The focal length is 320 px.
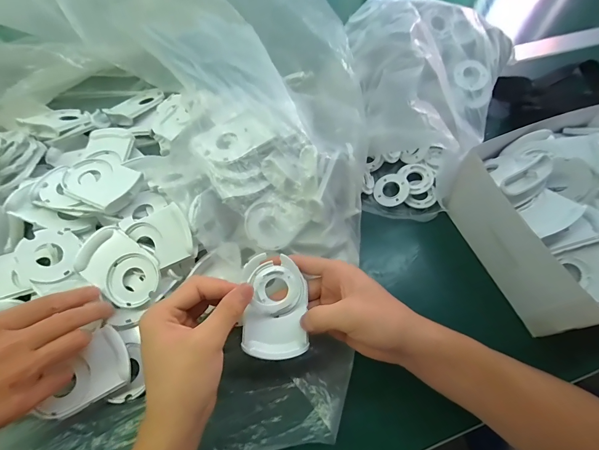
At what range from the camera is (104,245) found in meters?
0.319

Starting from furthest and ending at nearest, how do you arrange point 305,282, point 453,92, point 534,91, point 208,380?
point 534,91, point 453,92, point 305,282, point 208,380

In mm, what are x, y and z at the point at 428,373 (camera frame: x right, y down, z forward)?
(110, 127, 268)

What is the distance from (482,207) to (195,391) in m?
0.333

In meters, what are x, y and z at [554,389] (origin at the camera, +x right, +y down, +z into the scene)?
(0.210, 0.137, 0.262)

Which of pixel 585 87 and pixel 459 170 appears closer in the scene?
pixel 459 170

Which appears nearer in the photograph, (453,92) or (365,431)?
(365,431)

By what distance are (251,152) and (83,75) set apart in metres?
0.313

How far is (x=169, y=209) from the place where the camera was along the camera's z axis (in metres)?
0.315

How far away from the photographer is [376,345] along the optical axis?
0.245 m

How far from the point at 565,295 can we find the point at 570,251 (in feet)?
0.150

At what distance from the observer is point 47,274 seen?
0.311 m

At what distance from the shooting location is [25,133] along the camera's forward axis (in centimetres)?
40.0

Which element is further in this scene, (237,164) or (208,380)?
(237,164)

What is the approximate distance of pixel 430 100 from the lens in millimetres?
378

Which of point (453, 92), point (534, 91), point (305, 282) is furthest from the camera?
point (534, 91)

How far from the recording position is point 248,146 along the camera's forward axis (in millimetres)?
330

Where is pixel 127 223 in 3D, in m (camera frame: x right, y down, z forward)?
(-0.185, -0.001, 0.341)

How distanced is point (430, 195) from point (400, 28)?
0.202 metres

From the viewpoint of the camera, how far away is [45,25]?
1.481 ft

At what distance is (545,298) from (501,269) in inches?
1.93

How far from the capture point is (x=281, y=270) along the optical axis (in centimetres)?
29.7

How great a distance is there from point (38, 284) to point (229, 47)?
1.047ft
